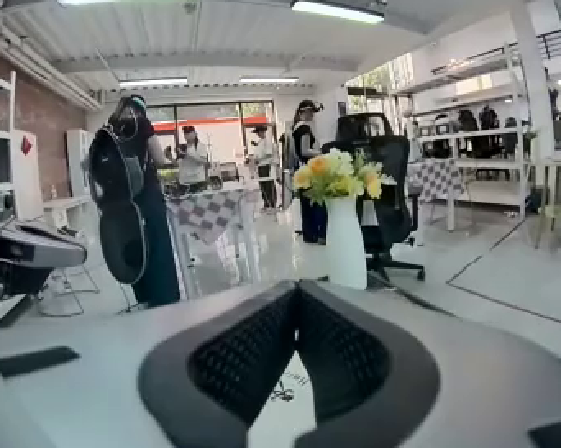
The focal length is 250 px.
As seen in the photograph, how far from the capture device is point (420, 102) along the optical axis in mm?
3341

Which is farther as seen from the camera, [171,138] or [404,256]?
[171,138]

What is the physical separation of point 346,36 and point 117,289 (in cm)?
457.0

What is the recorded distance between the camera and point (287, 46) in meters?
3.457

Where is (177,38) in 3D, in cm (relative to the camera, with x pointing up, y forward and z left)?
(257.8, 280.6, 157.1)

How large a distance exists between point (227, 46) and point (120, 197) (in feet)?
10.884

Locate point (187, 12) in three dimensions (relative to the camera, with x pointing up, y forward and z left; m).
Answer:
(2.437, 2.182, 1.192)

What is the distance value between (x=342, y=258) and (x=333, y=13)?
2733mm

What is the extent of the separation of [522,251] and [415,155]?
1363 mm

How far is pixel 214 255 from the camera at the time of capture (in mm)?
2748

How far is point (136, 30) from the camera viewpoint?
240.0 cm

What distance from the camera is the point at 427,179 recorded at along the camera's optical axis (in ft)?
6.878

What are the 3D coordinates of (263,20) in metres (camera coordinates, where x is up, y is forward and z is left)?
(2.672, 2.581, 0.286)

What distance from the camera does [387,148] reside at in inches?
49.03

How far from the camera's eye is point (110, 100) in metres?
4.136

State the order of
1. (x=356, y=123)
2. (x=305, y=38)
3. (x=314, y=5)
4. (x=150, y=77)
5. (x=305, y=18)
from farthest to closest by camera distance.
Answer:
(x=150, y=77)
(x=305, y=38)
(x=305, y=18)
(x=314, y=5)
(x=356, y=123)

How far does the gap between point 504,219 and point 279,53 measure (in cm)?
428.3

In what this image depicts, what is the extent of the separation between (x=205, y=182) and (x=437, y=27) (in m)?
3.950

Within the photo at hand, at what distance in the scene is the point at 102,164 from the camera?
1262 millimetres

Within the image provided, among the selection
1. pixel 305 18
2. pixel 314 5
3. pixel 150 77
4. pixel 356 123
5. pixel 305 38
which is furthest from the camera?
pixel 150 77

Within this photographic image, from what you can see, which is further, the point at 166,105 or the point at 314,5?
the point at 166,105

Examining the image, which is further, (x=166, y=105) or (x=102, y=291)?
(x=166, y=105)

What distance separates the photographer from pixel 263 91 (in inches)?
173.95
